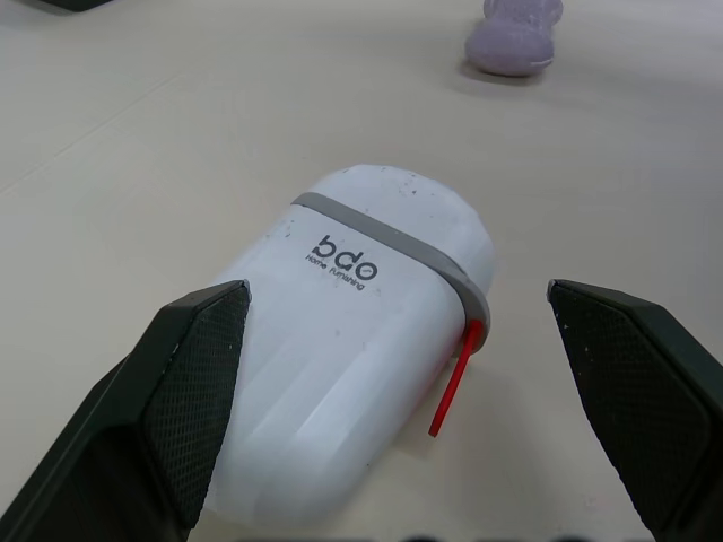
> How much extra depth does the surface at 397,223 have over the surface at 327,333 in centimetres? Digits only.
2.1
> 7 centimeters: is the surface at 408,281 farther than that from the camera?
yes
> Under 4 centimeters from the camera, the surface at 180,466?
no
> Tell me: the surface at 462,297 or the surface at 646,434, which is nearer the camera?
surface at 646,434
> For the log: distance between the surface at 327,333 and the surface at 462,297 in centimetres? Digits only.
3.7
